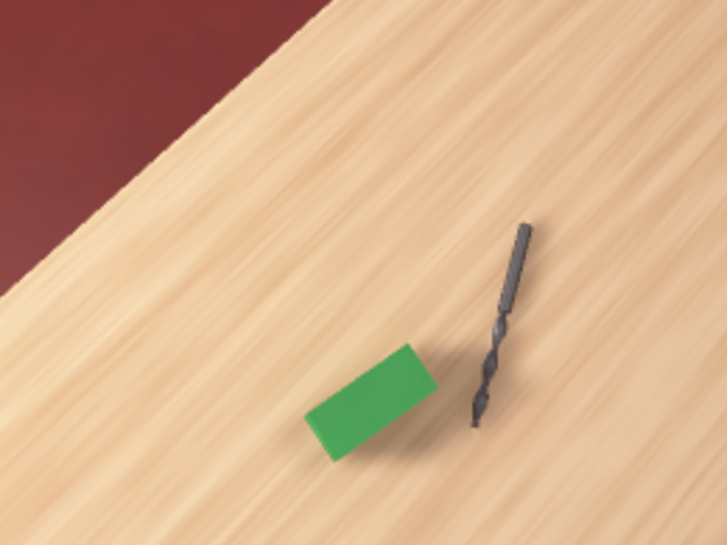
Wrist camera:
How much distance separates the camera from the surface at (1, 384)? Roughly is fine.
Approx. 402 mm.

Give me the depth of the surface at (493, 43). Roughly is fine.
Approx. 439 mm.

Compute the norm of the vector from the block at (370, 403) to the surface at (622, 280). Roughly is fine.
Approx. 106 mm.

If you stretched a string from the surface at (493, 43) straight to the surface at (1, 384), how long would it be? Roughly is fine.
Approx. 208 mm.

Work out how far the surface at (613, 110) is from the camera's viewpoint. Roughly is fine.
Approx. 439 mm.

